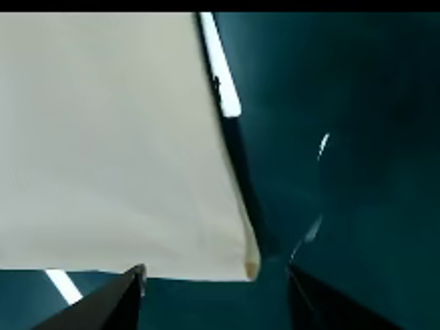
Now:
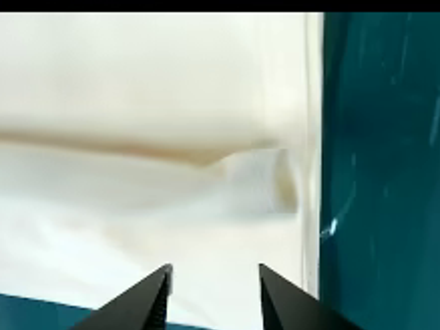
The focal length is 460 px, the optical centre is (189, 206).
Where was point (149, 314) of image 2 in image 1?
on the gripper
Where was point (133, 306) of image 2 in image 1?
on the gripper
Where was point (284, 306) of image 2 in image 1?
on the gripper
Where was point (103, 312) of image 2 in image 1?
on the gripper
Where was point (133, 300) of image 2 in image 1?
on the gripper
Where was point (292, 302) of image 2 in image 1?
on the gripper
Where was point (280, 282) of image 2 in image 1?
on the gripper
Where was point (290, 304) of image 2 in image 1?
on the gripper
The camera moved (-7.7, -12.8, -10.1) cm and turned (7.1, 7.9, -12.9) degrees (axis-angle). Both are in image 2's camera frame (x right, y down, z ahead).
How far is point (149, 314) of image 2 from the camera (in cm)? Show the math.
Match in image 1: it moves with the camera, so can't triangulate
Depth by eye ≈ 13.2 cm
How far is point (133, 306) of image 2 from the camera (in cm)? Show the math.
Match in image 1: it moves with the camera, so can't triangulate
Depth by eye ≈ 12.9 cm
